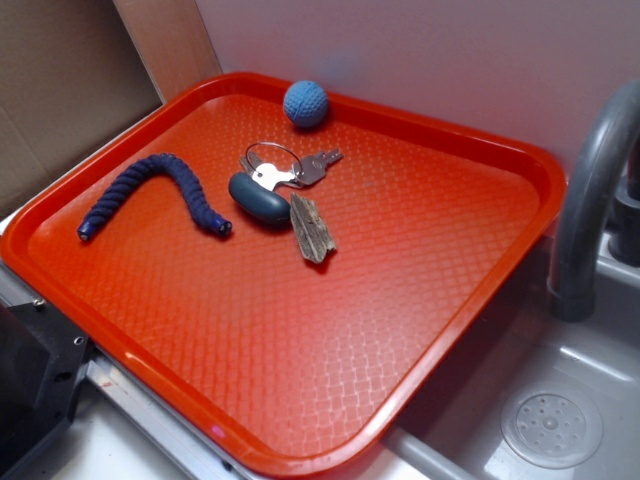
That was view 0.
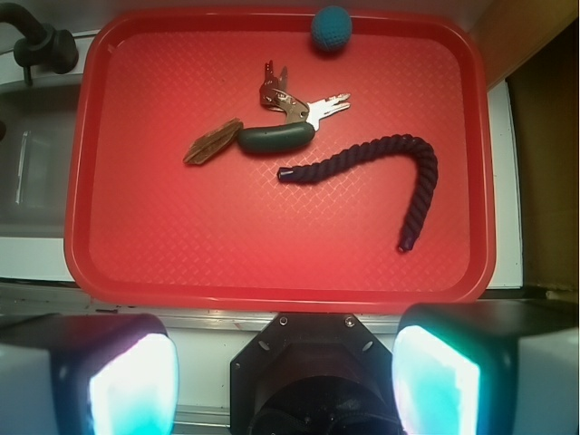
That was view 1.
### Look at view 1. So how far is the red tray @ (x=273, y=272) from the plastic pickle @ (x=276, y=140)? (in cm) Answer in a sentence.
My estimate is 12.6 centimetres.

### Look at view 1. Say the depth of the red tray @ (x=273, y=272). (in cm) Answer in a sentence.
Its depth is about 28.9 centimetres.

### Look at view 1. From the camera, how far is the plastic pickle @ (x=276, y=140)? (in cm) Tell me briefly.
About 28.2 centimetres.

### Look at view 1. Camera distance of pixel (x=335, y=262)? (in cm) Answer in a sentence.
Pixel (x=335, y=262) sits about 28.9 centimetres away.

